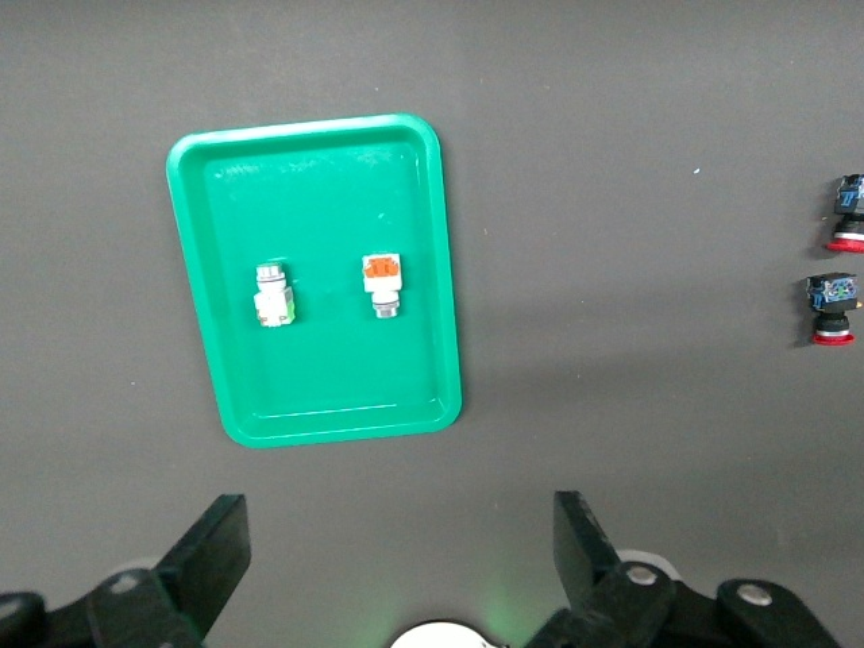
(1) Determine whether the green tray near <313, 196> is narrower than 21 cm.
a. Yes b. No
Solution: b
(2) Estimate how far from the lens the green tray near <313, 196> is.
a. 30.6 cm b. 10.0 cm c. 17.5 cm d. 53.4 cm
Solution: d
